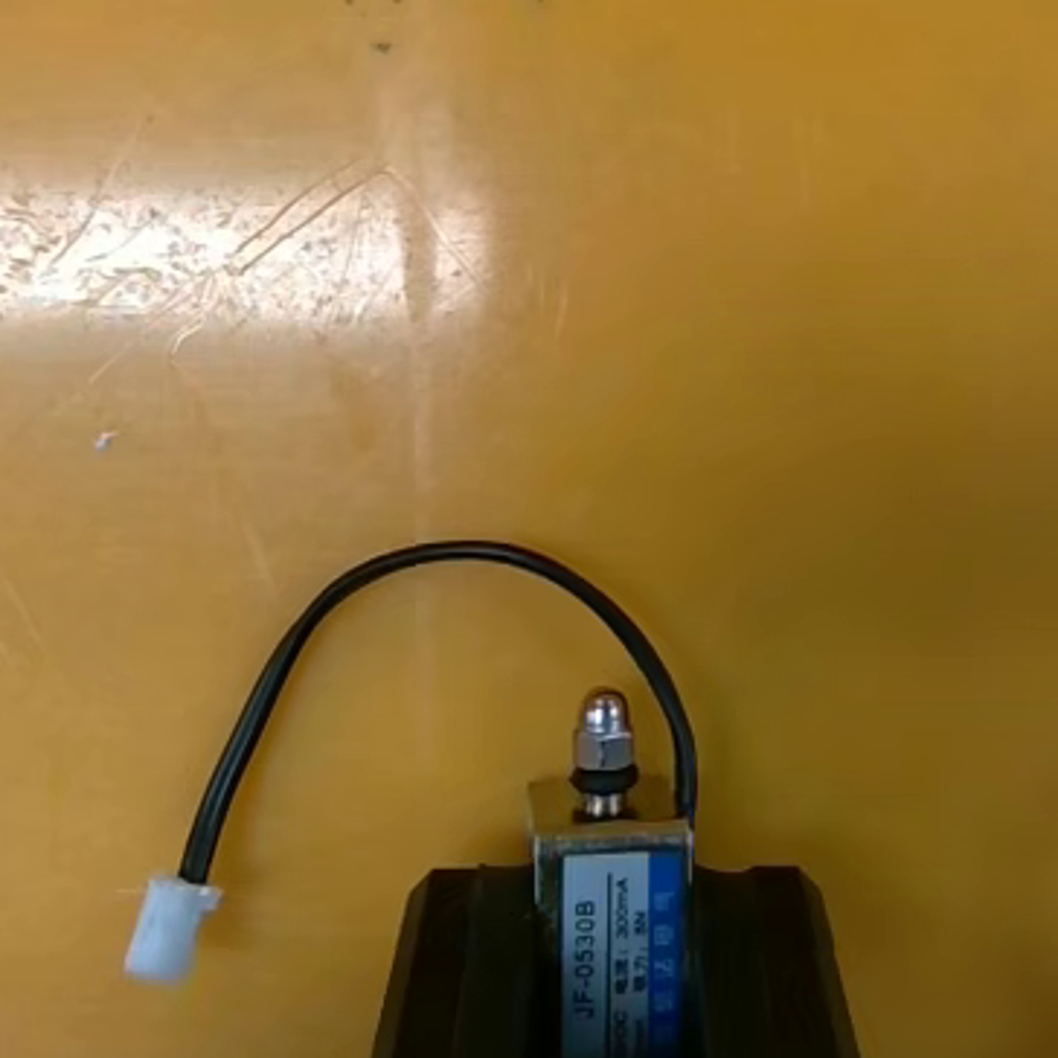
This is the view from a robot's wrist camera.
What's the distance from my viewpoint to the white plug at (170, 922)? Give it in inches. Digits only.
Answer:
4.2
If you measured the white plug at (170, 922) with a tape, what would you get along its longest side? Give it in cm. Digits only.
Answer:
1.1
